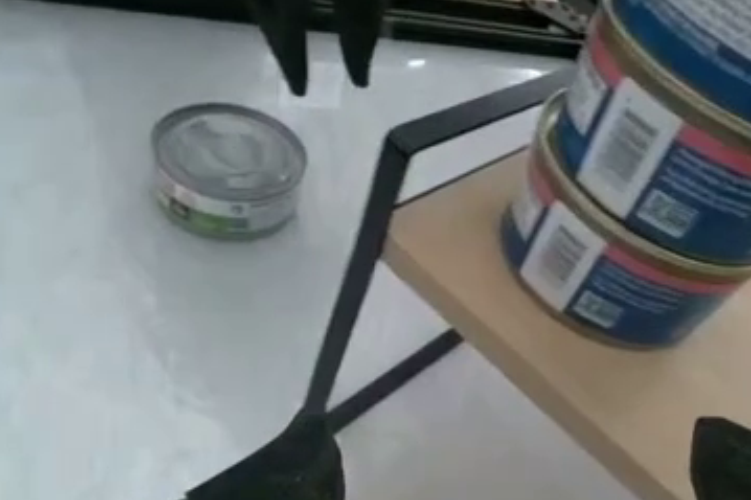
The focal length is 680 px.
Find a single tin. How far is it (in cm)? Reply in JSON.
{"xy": [229, 170], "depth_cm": 40.2}
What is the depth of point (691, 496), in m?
0.198
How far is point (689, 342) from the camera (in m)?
0.239
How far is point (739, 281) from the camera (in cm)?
20.1
